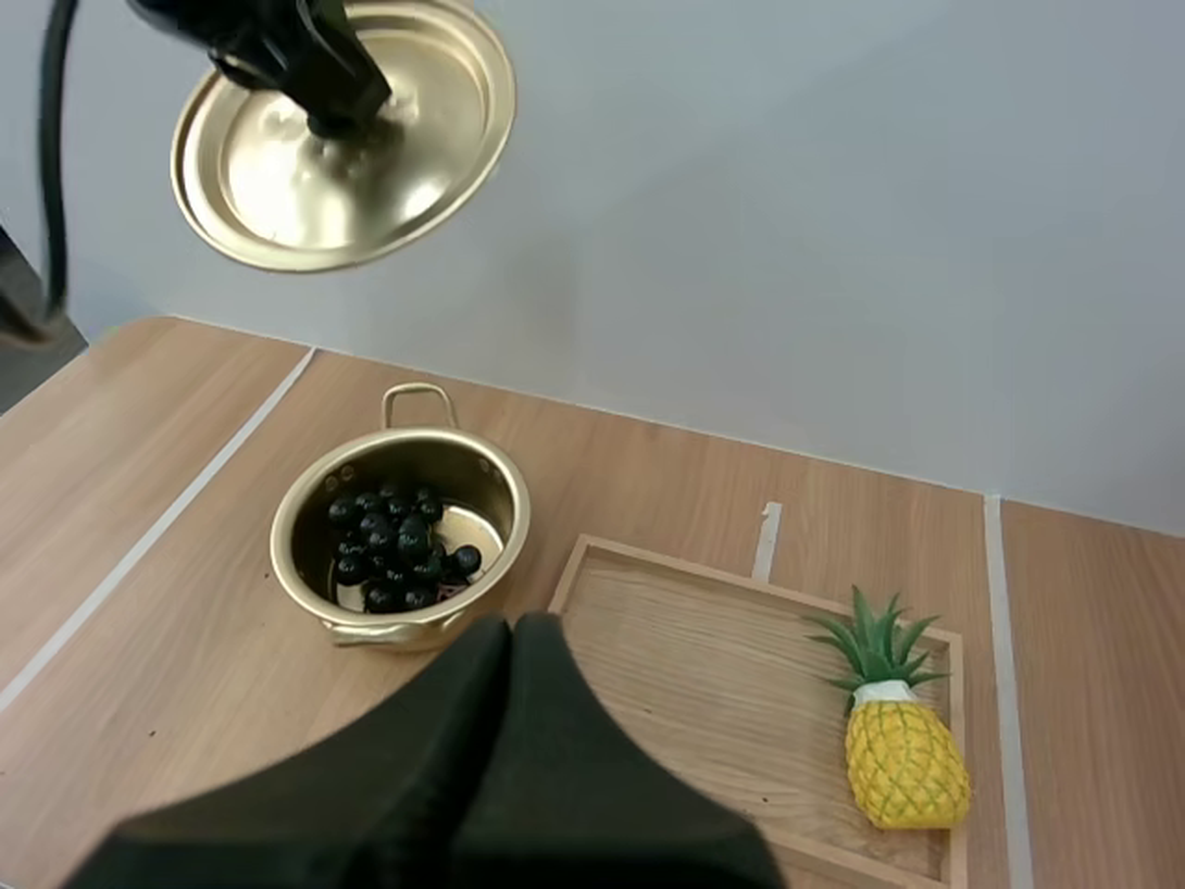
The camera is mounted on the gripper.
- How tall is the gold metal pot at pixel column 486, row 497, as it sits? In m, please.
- approx. 0.079 meters
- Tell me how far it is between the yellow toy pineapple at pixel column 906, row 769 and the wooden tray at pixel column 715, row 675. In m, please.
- approx. 0.127 meters
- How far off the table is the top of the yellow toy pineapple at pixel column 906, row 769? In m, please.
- approx. 0.066 meters
